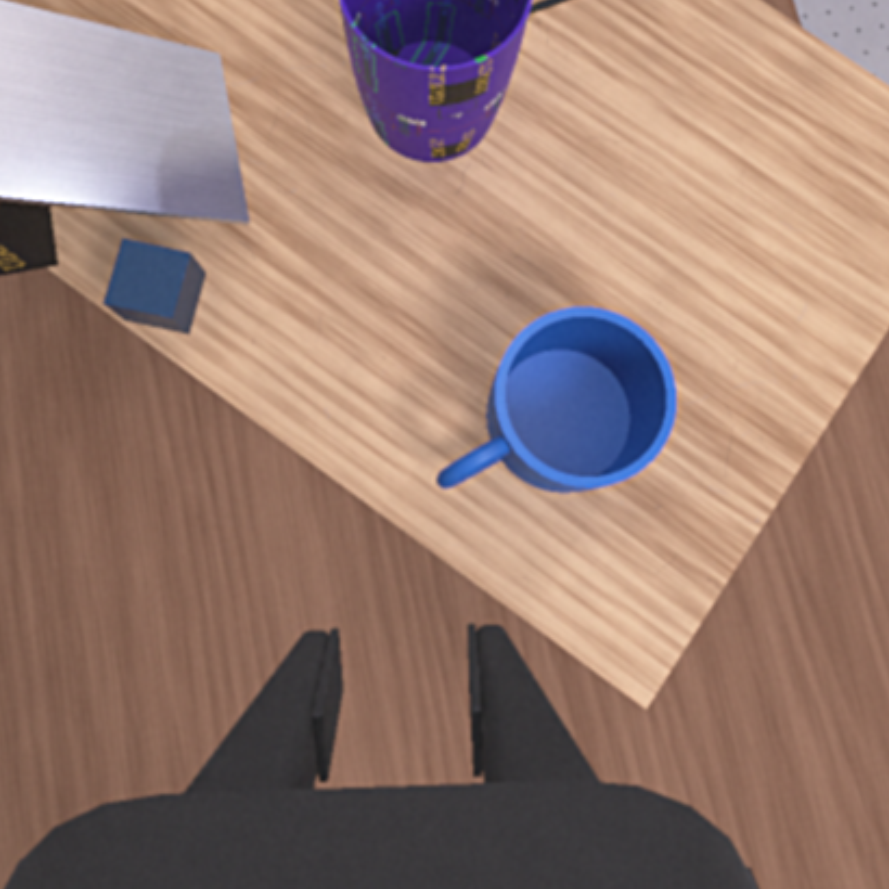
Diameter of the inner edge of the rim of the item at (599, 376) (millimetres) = 79
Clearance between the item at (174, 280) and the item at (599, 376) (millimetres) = 160
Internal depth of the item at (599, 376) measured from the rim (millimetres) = 70
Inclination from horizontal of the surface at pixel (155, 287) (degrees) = 0
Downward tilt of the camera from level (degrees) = 83
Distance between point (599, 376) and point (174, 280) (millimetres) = 237
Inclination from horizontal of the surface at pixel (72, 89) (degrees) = 40
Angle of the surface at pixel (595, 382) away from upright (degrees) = 90
